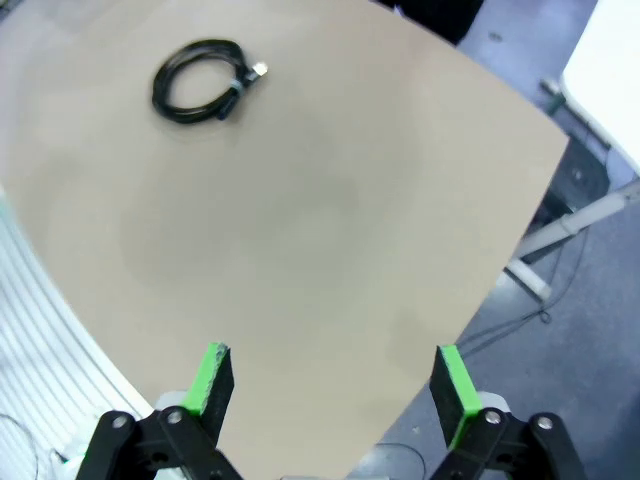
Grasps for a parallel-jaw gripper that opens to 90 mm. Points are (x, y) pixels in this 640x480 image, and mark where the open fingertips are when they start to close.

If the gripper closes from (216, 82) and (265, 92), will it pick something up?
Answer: Yes

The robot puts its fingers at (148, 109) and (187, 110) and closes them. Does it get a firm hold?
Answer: No

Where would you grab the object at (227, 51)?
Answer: [[225, 71], [254, 58]]

